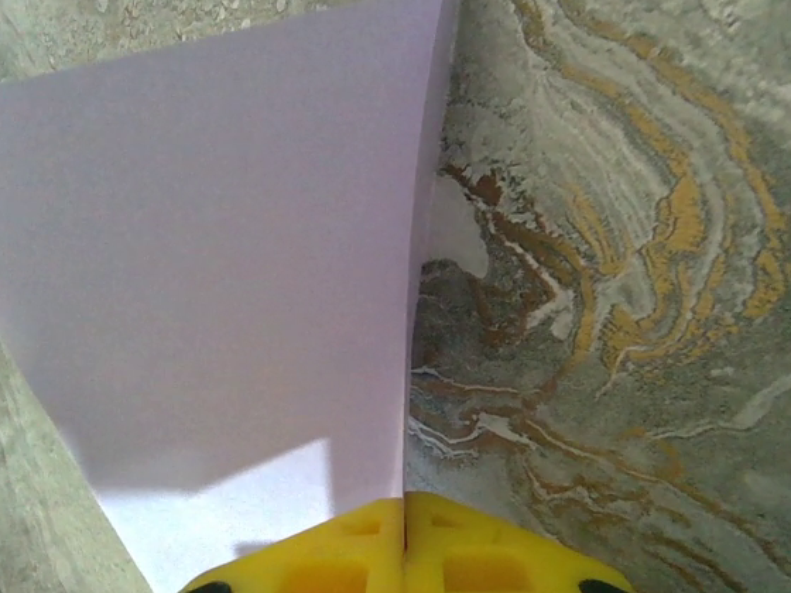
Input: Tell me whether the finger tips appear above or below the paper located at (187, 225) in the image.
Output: In the image, the finger tips are below the paper located at (187, 225).
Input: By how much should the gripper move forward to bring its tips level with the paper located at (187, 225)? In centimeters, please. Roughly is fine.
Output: That'd be 6 centimeters.
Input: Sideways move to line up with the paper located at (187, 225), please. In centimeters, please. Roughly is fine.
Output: Should be 5 centimeters to the left.
